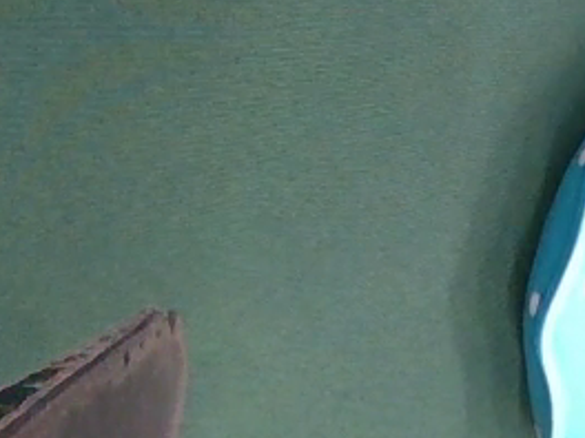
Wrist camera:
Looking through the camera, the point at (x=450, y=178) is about 26.0 cm away.
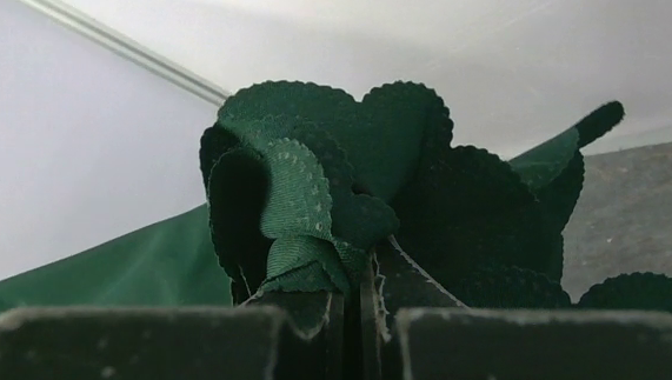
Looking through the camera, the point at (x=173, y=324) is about 3.5 cm away.
